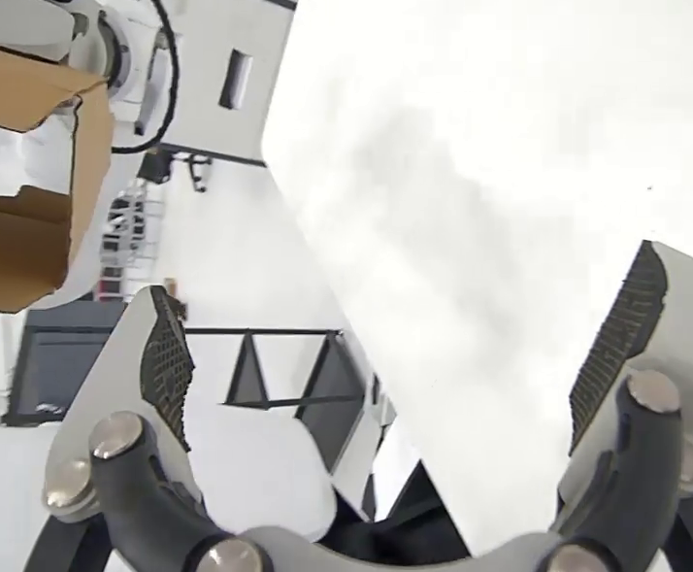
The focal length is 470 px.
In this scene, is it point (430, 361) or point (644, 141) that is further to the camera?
point (430, 361)

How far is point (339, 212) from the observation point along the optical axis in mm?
528

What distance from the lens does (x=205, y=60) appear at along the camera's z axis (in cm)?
95.4

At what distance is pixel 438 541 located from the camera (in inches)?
30.04

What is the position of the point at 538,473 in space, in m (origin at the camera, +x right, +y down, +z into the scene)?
(0.108, 0.111, 0.260)

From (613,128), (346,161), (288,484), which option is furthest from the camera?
(346,161)

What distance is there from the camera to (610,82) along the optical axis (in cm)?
22.8

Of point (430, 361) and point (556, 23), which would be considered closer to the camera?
point (556, 23)

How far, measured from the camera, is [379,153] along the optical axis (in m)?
0.46

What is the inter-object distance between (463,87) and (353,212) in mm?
189

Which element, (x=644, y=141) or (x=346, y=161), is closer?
(x=644, y=141)

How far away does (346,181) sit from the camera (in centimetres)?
51.7

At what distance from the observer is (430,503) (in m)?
0.81

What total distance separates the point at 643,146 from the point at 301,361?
2.33 meters

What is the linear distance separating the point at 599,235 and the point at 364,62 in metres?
0.36

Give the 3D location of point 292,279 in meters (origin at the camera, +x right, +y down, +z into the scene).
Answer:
(-0.314, -0.023, 2.644)

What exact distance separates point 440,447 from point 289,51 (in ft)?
2.04

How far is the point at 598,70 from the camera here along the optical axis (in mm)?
236

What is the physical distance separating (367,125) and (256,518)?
0.38 metres

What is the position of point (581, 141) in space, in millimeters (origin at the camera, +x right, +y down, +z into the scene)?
(130, -81, 244)

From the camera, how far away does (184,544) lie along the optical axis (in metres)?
0.07

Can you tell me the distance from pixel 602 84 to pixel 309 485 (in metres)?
0.43

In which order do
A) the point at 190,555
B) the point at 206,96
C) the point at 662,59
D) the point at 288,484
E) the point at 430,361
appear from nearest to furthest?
the point at 190,555 < the point at 662,59 < the point at 430,361 < the point at 288,484 < the point at 206,96
